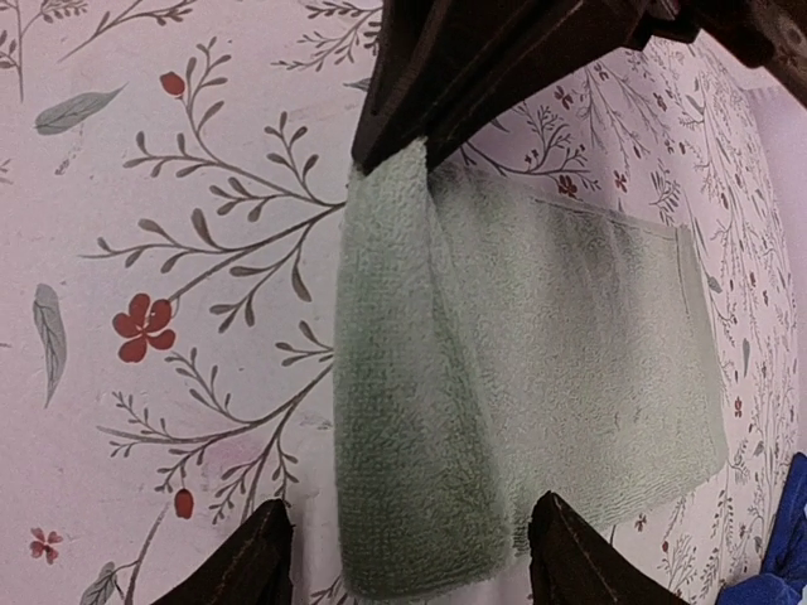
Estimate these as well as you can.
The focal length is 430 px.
The cloth @ (575, 567) lies roughly 4 centimeters from the fingertips.
Aligning the fingers with the towel @ (525, 345), as seen in the wrist camera, takes a vertical move of 1 centimeter up.
From the look of it, the towel @ (525, 345) is 15 centimeters from the camera.
With respect to the fingers, the towel @ (525, 345) is located on the right.
